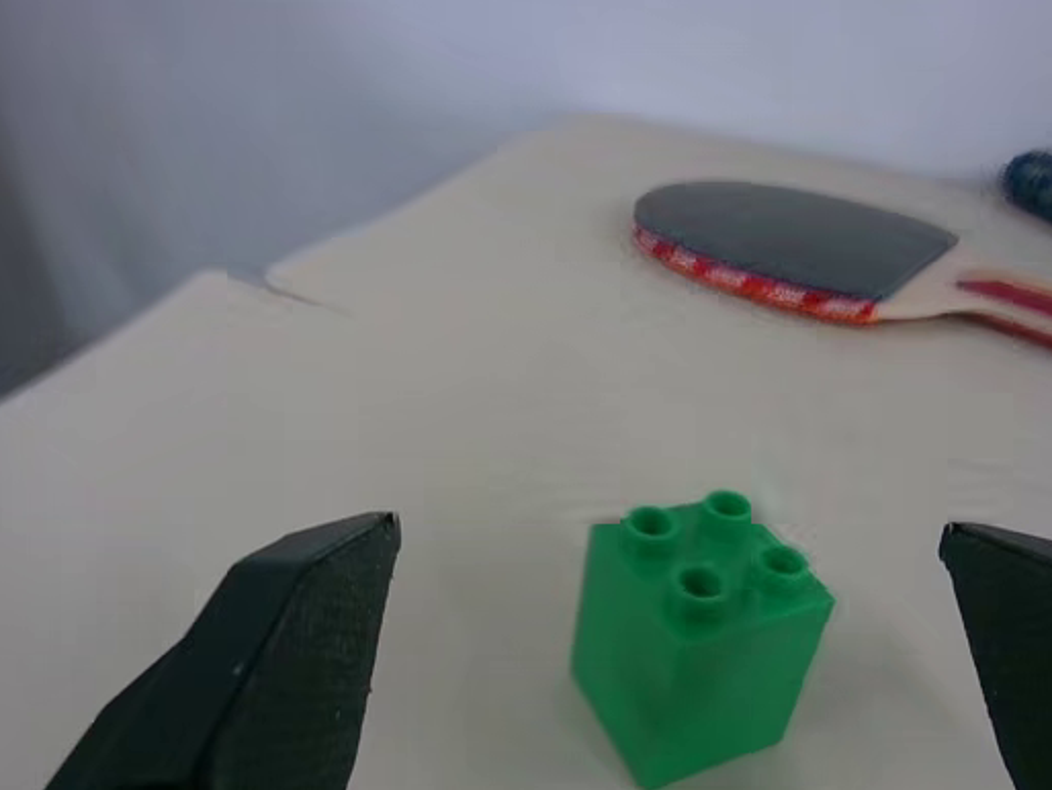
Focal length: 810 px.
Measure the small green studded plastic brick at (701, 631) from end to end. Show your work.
Actual size ~ 4.8 cm
Edges: (653, 506), (747, 752)
Size in the image = sqrt((747 - 653)**2 + (752 - 506)**2) = 263 px
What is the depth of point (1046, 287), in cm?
36.5
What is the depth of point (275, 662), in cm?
6.6
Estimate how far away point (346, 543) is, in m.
0.085
